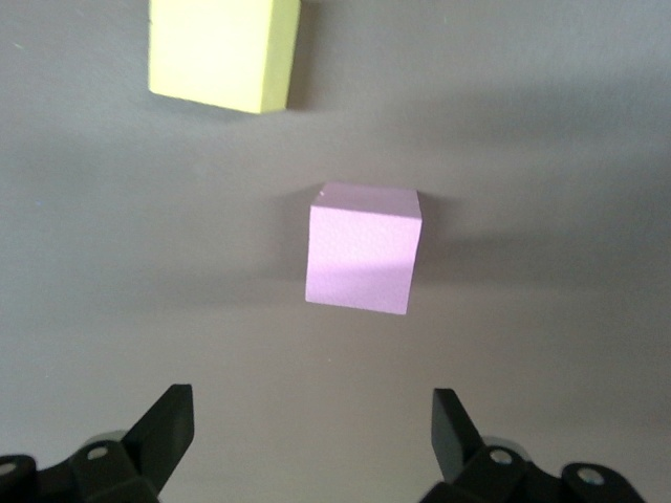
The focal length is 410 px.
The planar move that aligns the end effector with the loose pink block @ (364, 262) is 2.4 centimetres to the right and 5.3 centimetres up.
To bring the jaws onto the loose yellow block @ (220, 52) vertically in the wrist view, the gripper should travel 15.8 centimetres up.
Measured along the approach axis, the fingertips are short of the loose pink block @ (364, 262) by 6.9 centimetres.
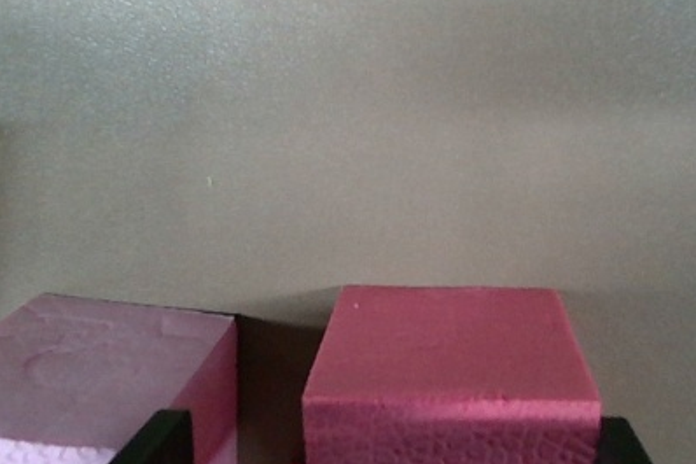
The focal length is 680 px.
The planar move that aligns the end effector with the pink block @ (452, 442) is 1.4 centimetres to the right and 1.4 centimetres up.
